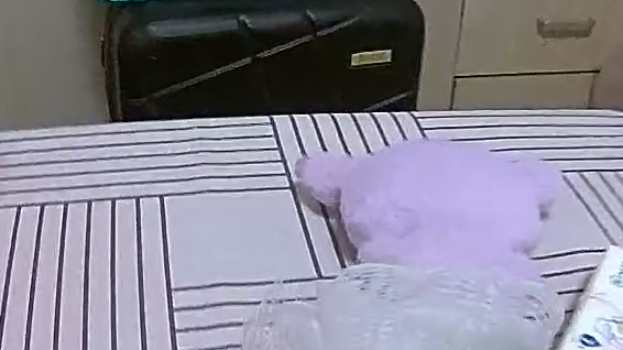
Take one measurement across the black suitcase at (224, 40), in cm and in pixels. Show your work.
Actual size ≈ 35.7 cm
Opposite edges: (102, 45), (424, 33)
Size in pixels = √((424 − 102)² + (45 − 33)²) = 322 px
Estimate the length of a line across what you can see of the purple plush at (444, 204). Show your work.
Actual size ≈ 9.3 cm
Opposite edges: (307, 192), (544, 213)
Size in pixels = √((544 − 307)² + (213 − 192)²) = 238 px
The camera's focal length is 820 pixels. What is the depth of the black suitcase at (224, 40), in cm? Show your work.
Depth = focal length × actual size / size in pixels = 820 × 35.7 / 322 = 90.9 cm
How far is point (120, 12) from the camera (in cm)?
83.6
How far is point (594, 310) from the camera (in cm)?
26.8
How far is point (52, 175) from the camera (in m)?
0.340
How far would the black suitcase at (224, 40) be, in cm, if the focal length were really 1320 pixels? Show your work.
Depth = focal length × actual size / size in pixels = 1320 × 35.7 / 322 = 146.3 cm
